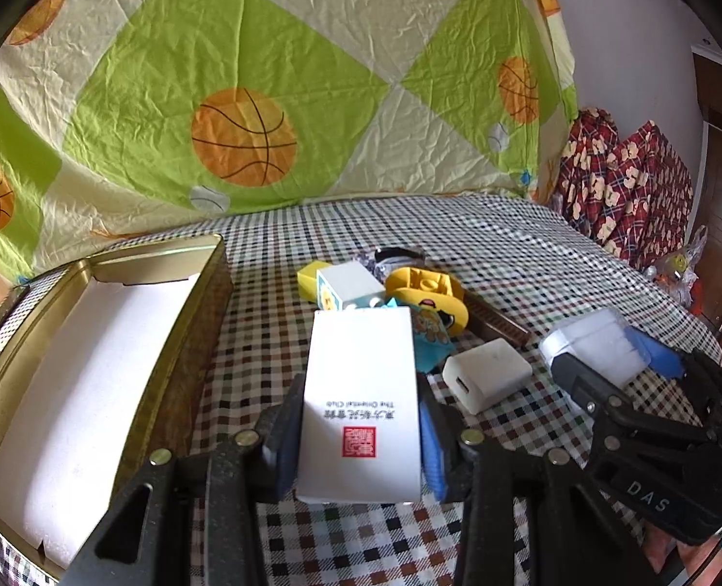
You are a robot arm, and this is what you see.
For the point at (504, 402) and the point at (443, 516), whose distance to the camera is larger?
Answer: The point at (504, 402).
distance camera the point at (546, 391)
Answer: Approx. 166 millimeters.
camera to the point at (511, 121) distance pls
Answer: Approx. 488 millimeters.
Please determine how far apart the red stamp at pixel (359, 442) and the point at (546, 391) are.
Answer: Approx. 151 millimeters.
